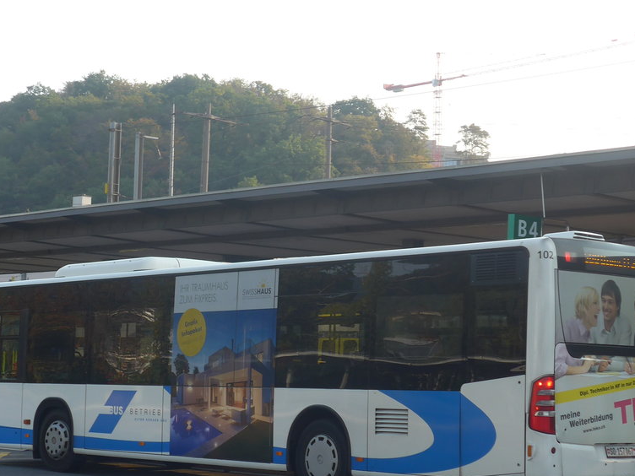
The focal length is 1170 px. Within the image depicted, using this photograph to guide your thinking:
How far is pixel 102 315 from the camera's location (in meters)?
17.4

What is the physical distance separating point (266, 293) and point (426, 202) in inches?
322

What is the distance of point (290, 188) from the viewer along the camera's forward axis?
2350 cm

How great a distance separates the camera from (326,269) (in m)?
14.5

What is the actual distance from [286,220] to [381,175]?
422 cm

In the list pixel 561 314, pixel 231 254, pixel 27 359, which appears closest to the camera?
pixel 561 314

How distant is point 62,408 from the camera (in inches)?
706

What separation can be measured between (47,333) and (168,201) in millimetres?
8446

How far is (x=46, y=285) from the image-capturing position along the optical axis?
1852 centimetres

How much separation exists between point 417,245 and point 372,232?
2.21m

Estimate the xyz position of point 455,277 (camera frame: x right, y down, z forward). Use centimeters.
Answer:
(154, 44, 1300)

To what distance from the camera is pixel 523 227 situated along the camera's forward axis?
62.3 feet

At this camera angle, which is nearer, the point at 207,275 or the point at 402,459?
the point at 402,459

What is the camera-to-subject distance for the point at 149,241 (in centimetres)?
3103

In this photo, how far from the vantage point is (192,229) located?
27.9 meters

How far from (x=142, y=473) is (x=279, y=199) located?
352 inches

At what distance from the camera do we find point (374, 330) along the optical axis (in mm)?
13745

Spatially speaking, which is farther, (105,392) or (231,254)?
(231,254)

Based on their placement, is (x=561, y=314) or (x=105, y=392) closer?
(x=561, y=314)

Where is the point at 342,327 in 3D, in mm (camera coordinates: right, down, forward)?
(302, 1092, 14142)

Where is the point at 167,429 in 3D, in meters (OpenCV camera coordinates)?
(-2.09, 2.66, 16.17)

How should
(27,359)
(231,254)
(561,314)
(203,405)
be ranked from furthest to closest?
(231,254)
(27,359)
(203,405)
(561,314)

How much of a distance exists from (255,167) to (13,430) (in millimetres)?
58209
